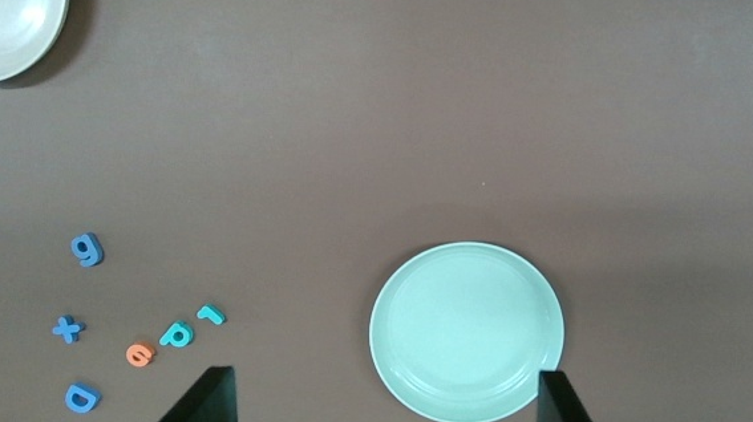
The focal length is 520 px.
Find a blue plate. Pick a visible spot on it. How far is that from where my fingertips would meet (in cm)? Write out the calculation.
Where the fingertips would meet: pixel (391, 381), depth ≈ 16.4 cm
Blue plate: pixel (468, 319), depth ≈ 54.3 cm
Forward = object depth − fingertip depth = 54.3 − 16.4 = 37.9 cm
Right of the fingertips ≈ 5.6 cm
Down from the fingertips ≈ 7.2 cm
Total distance = √(forward² + right² + down²) = √(37.9² + 5.6² + 7.2²) = 39.0 cm
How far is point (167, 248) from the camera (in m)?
0.538
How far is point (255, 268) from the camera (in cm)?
54.0
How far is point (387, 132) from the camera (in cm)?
51.6
